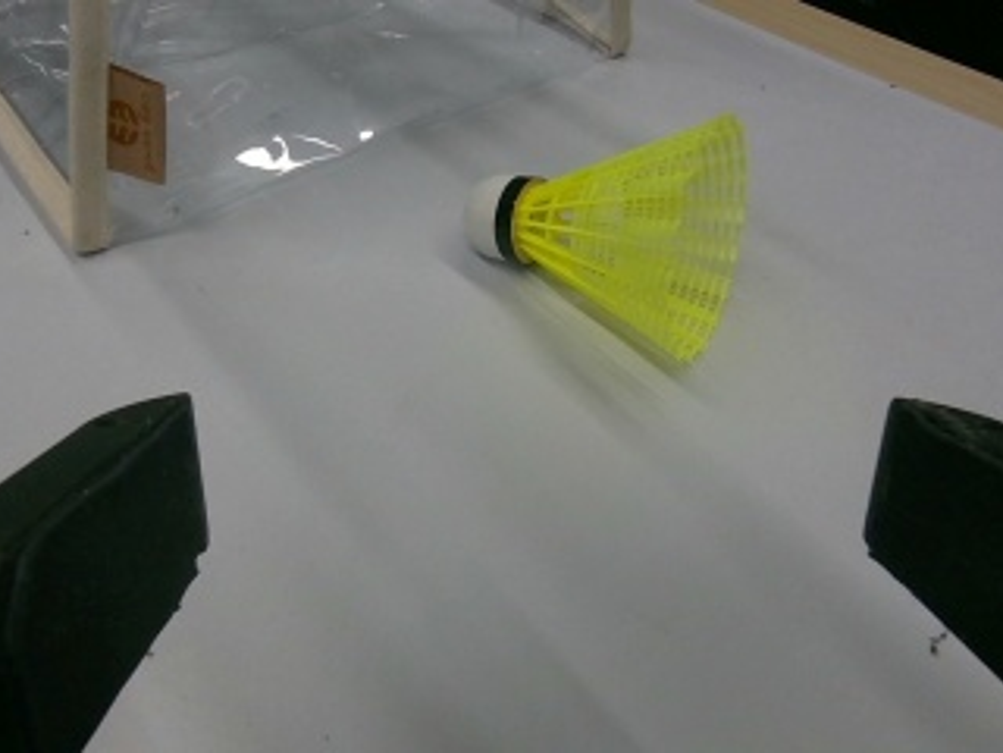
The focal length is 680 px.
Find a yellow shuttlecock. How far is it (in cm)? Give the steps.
Pixel: (625, 227)
Edges: (600, 165), (647, 341)
Apparent span = √((647 - 600)² + (341 - 165)²) = 182 px
Physical span ≈ 5.0 cm
Depth = focal length · physical span / apparent span = 680 · 5.0 / 182 = 18.7 cm
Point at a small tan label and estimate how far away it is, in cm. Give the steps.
Pixel: (136, 95)
Edges: (136, 76), (136, 177)
Apparent span = 177 - 76 = 101 px
Physical span ≈ 2.9 cm
Depth = focal length · physical span / apparent span = 680 · 2.9 / 101 = 19.5 cm
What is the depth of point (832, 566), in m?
0.156
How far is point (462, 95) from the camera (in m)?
0.287
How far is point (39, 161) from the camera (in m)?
0.240
